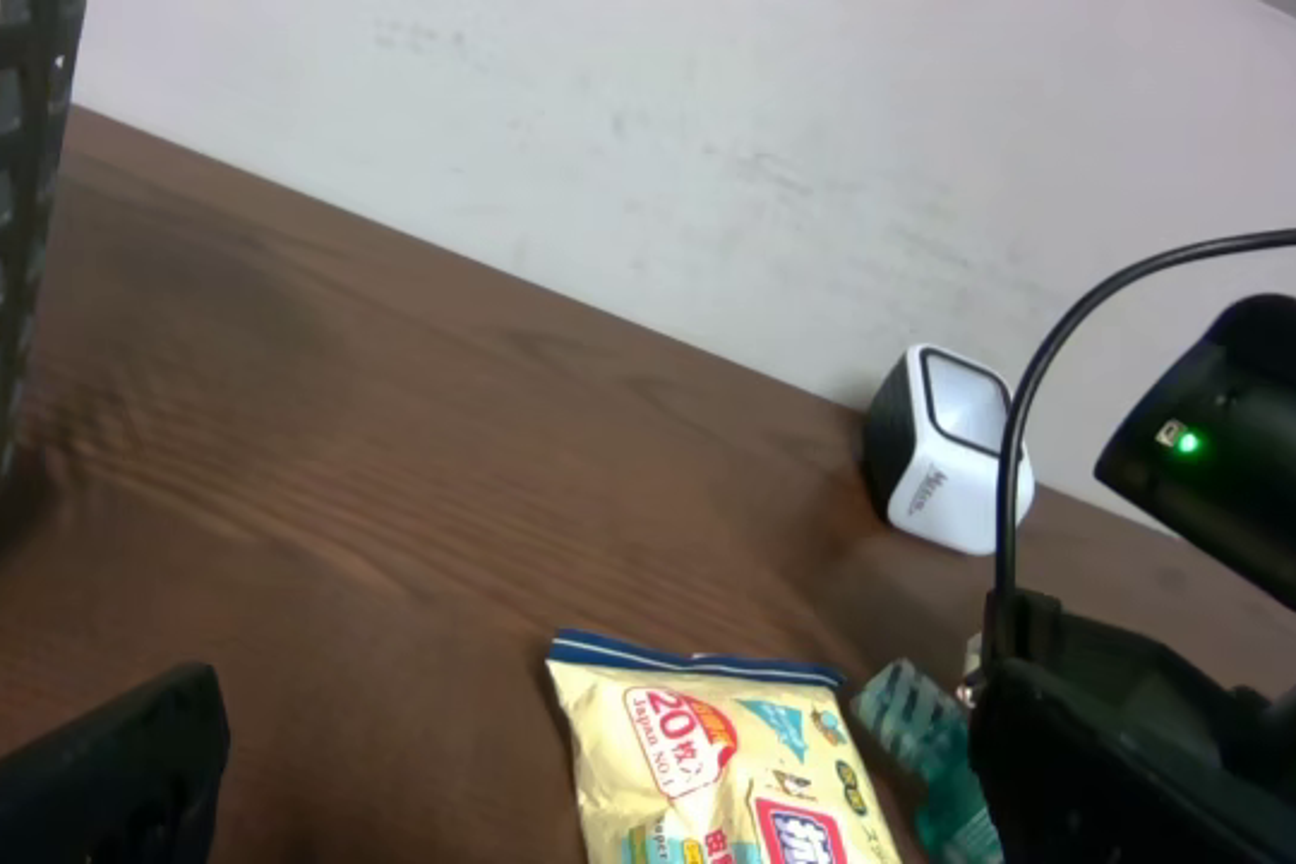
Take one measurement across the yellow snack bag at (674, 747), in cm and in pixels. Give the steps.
True size: about 10.2 cm
Endpoints: (574, 747), (853, 747)
Size in pixels = 853 - 574 = 279 px
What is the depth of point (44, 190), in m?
0.19
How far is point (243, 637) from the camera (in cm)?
27.4
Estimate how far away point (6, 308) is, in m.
0.19
